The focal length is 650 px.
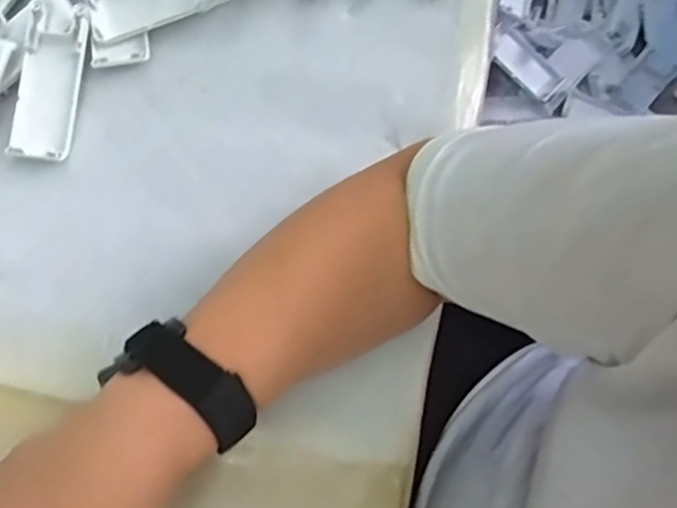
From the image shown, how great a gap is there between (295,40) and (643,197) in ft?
0.840

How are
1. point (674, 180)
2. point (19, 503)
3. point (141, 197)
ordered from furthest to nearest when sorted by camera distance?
1. point (141, 197)
2. point (19, 503)
3. point (674, 180)

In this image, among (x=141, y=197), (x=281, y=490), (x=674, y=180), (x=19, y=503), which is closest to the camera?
(x=674, y=180)

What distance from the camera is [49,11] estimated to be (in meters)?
0.399

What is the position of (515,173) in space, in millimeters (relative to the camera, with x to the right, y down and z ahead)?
(70, -34, 277)

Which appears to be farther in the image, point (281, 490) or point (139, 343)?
point (281, 490)

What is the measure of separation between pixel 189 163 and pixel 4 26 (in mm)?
158

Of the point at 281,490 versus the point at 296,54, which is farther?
the point at 296,54

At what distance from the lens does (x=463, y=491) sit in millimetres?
439

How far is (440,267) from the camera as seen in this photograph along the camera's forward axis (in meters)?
0.304

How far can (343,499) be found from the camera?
363 millimetres

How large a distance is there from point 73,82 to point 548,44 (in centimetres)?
46.6

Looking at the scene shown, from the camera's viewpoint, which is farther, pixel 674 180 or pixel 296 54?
pixel 296 54

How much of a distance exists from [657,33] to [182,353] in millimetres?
629

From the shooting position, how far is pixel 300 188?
1.316 feet

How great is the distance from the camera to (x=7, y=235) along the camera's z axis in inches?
15.26

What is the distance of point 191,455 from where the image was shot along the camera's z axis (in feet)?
0.915

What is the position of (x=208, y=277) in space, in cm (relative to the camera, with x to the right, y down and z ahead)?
(-7.9, 1.4, 38.5)

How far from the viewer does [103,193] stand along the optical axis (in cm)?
39.7

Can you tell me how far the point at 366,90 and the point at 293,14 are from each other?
0.238 feet

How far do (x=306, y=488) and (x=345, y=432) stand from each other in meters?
0.036

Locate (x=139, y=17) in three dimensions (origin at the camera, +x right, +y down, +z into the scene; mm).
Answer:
(-134, -159, 411)

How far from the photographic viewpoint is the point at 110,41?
409mm
